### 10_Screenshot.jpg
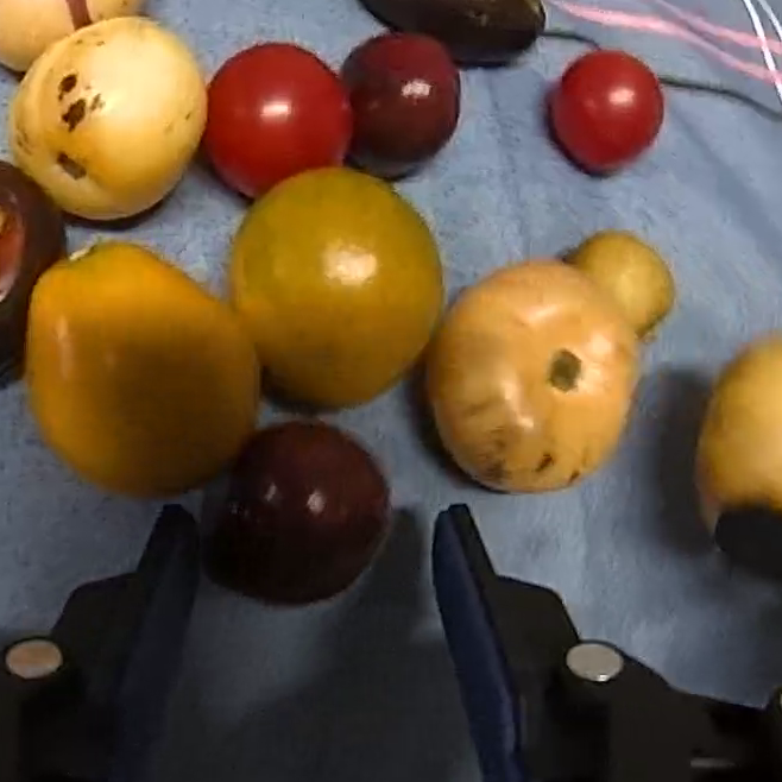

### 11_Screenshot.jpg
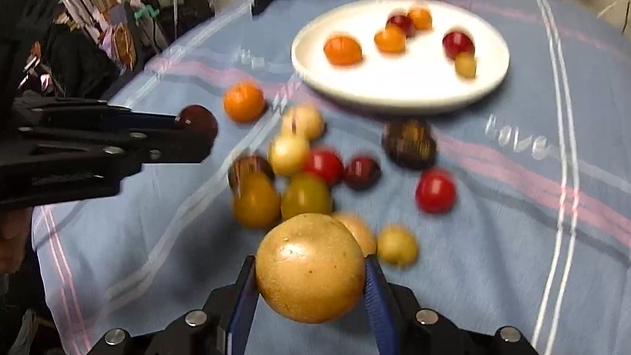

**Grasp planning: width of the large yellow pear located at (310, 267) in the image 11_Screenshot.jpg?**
~4.3 cm

